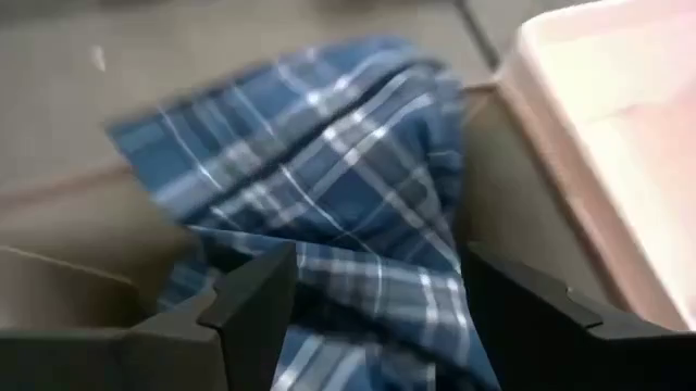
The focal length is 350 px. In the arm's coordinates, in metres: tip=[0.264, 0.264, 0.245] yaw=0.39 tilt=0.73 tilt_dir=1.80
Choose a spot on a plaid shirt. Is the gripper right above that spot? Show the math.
Plaid shirt: at (306, 156)
Where the gripper would land: (326, 310)
Offset right in the image: about -0.025 m
Offset up in the image: about 0.058 m
Image right, in the arm's axes = (cos(yaw), sin(yaw)) = (cos(0.39), sin(0.39)) = (0.925, 0.380)
Image up, in the arm's axes = (-sin(yaw), cos(yaw)) = (-0.380, 0.925)
Move = offset right * image right + offset up * image up = -0.025 * (0.925, 0.380) + 0.058 * (-0.380, 0.925) = (-0.045, 0.044) m
Goal = tip + move = (0.264, 0.264) + (-0.045, 0.044) = (0.219, 0.308) m
Length of the move = sqrt((-0.045)^2 + 0.044^2) = 0.063 m
Lined up (within 0.02 m)? 0.063 >= 0.02, so no
